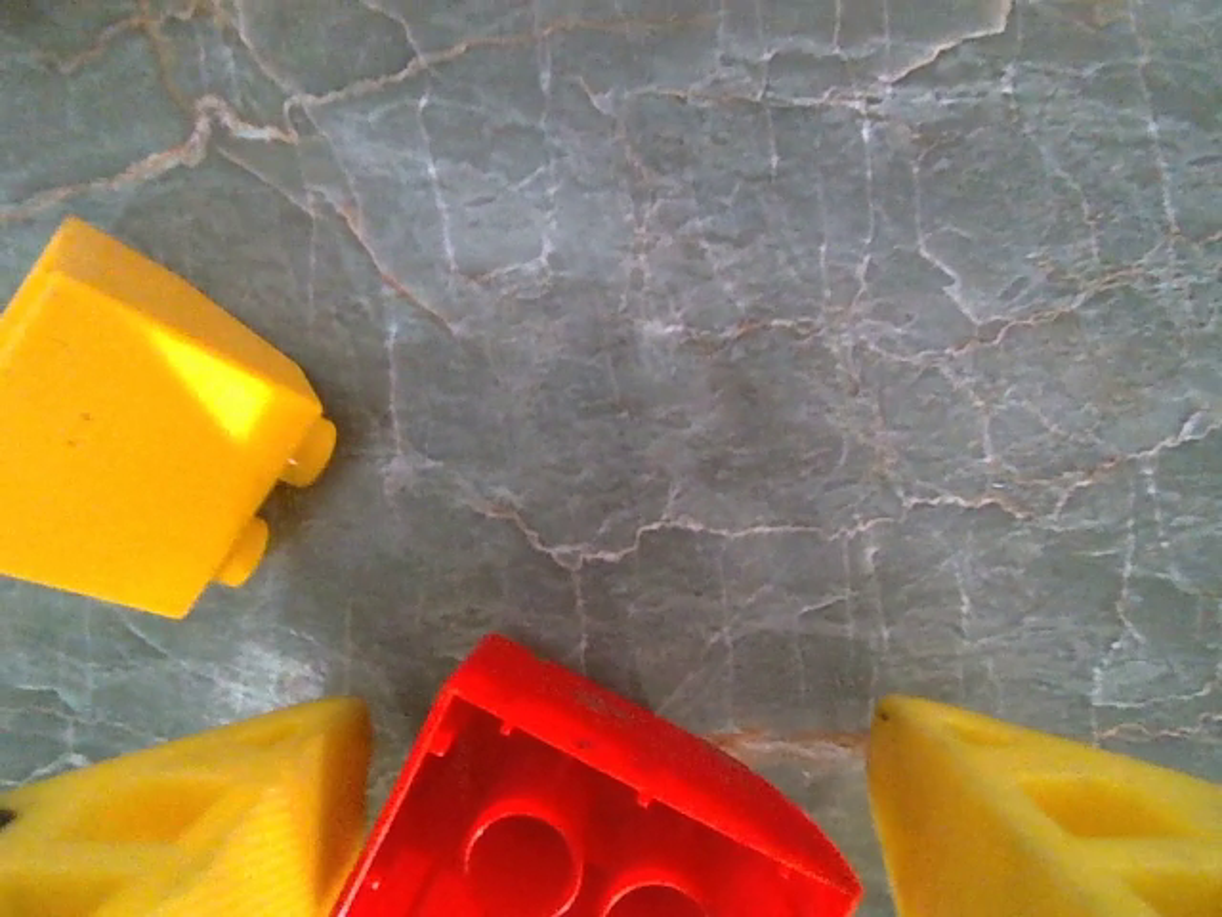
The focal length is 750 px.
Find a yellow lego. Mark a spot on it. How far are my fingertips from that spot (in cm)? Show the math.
Where the fingertips would meet: at (621, 733), depth ≈ 9.3 cm
Yellow lego: at (144, 449), depth ≈ 7.9 cm
Ahead = object depth - fingertip depth = 7.9 - 9.3 = -1.4 cm
Right of the fingertips ≈ -5.1 cm
Down from the fingertips ≈ -3.5 cm
Total distance = sqrt(ahead^2 + right^2 + down^2) = sqrt((-1.4)^2 + (-5.1)^2 + (-3.5)^2) = 6.3 cm
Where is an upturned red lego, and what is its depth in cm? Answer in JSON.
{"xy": [592, 803], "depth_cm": 8.3}
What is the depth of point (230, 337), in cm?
8.9
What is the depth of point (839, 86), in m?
0.10
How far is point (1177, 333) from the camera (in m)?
0.10
